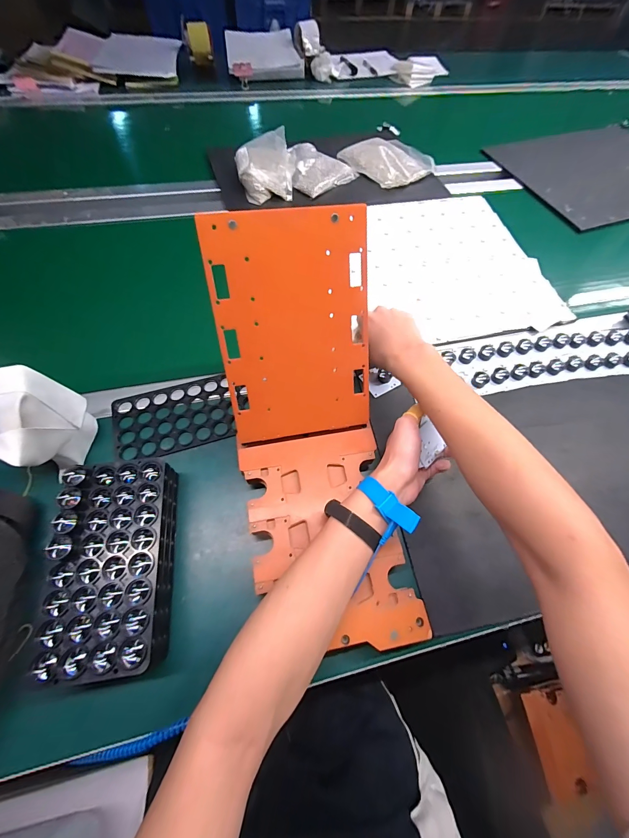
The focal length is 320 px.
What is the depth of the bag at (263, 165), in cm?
68.4
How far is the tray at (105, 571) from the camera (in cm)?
33.4
